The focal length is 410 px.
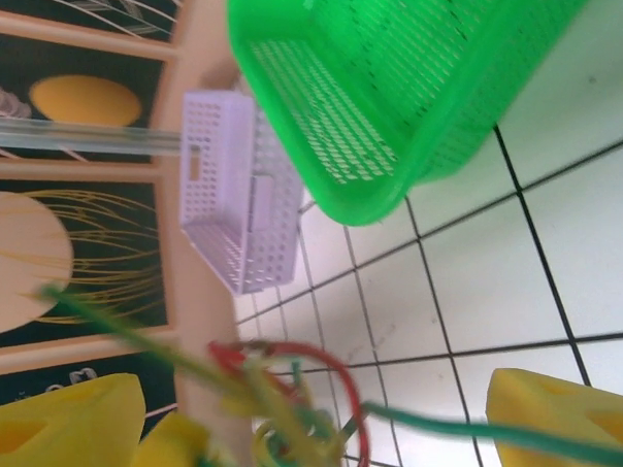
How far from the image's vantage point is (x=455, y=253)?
324 mm

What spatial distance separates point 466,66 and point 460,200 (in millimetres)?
141

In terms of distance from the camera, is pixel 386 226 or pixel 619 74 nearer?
pixel 619 74

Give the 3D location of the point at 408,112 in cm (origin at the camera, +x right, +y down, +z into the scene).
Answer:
(8.5, -10.5, 35.6)

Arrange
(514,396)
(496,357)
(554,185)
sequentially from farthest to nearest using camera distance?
(496,357) > (554,185) > (514,396)

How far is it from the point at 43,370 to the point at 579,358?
0.769 m

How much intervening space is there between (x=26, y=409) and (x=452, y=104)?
204mm

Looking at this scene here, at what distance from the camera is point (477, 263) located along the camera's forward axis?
30.7 centimetres

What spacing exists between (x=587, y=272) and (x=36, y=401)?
272 mm

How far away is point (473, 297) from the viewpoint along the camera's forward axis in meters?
0.310

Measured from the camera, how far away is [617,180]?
22.6 cm

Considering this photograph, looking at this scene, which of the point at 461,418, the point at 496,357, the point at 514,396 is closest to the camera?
the point at 514,396

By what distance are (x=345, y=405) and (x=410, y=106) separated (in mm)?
330

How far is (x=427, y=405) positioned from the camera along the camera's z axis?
0.354m

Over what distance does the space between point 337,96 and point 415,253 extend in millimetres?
172

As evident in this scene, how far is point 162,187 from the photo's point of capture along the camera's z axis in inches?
34.76

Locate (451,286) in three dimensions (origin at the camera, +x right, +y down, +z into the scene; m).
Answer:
(0.112, 0.042, 0.328)

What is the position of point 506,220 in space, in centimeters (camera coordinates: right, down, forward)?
(13.6, -0.9, 28.4)

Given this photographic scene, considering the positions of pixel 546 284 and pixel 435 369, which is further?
pixel 435 369

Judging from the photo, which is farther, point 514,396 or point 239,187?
point 239,187

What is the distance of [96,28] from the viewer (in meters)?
0.604

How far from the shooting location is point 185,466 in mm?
111

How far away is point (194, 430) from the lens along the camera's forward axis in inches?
4.82
